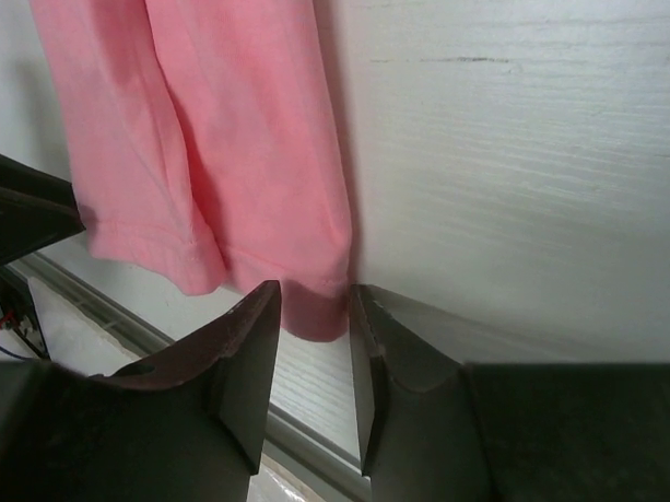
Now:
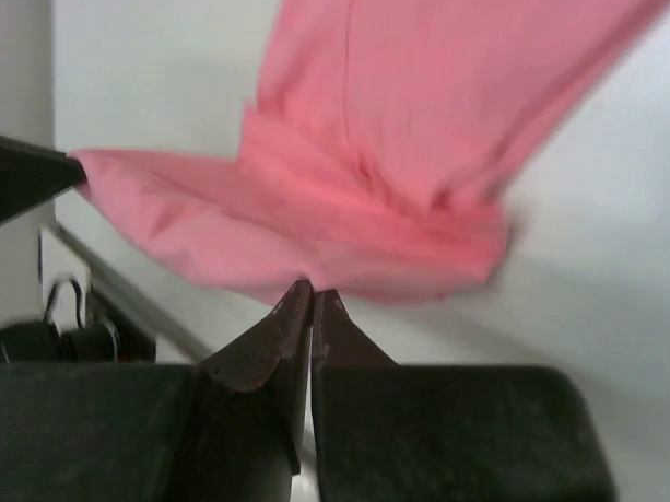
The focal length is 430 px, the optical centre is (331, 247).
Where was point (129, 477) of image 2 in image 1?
on the gripper
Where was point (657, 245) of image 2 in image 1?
out of view
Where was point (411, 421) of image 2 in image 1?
on the gripper
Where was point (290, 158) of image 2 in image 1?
out of view
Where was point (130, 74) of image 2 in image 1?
out of view
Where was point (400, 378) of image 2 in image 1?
on the gripper
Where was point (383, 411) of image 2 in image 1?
on the gripper
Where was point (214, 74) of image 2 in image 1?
out of view
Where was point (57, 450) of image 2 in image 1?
on the gripper
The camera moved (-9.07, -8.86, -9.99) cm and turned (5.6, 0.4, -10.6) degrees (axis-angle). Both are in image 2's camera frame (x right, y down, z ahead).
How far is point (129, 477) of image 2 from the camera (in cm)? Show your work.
In image 1: it moves with the camera, so can't triangulate
Depth by eye ≈ 3.0 cm
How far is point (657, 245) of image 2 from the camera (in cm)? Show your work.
In image 1: out of view, so can't triangulate
Depth by eye ≈ 18.7 cm
